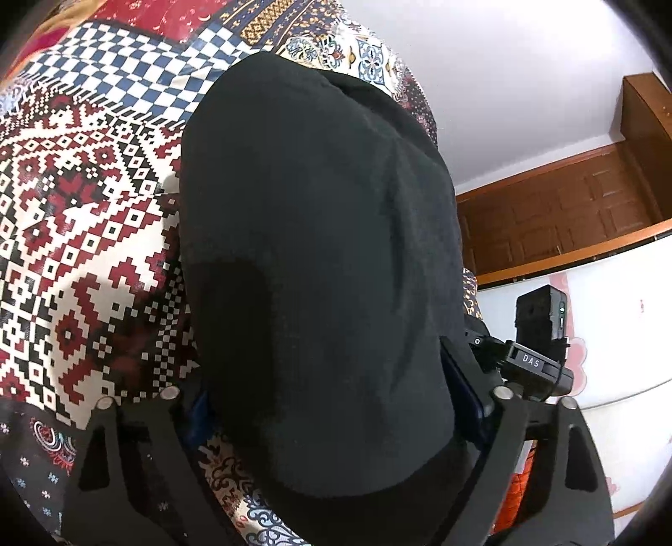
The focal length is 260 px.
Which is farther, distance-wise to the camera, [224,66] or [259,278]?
[224,66]

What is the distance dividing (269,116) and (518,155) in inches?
86.54

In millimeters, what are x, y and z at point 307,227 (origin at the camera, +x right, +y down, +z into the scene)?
(-8, -13, 75)

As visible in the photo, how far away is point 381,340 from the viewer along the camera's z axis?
7.5cm

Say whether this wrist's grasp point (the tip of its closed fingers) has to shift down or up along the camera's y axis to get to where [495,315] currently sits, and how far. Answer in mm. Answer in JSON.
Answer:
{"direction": "down", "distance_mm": 193}

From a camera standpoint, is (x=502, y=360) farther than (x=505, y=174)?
No

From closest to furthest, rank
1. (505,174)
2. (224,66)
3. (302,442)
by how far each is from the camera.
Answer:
(302,442)
(224,66)
(505,174)

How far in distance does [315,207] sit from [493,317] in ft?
4.50

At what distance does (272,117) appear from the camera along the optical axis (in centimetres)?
7.8

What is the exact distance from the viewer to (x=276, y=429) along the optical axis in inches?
2.49

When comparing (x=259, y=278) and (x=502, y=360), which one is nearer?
(x=259, y=278)

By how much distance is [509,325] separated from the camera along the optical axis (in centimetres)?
107.6

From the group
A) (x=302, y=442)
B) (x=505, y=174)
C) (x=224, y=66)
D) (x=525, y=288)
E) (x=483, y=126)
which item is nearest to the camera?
(x=302, y=442)

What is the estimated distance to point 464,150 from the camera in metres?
1.56

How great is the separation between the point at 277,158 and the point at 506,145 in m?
2.06

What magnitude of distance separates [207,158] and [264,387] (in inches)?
3.11

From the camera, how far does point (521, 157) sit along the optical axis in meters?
1.51

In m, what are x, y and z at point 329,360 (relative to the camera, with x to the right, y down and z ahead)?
(-0.002, 0.025, 0.069)

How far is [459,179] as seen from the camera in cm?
190.7

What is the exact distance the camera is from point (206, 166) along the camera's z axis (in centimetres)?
7.8

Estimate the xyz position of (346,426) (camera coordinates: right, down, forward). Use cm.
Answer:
(0.3, 4.4, 6.4)

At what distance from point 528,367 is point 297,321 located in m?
0.21

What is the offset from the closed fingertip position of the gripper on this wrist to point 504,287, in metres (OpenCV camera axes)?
(0.876, 0.052, 1.004)

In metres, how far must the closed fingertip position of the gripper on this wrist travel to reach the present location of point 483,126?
1.80

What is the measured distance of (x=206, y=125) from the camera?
0.258 feet

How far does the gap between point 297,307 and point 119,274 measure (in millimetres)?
82

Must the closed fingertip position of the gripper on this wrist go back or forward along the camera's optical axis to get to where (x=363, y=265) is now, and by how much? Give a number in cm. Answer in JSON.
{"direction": "back", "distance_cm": 5.2}
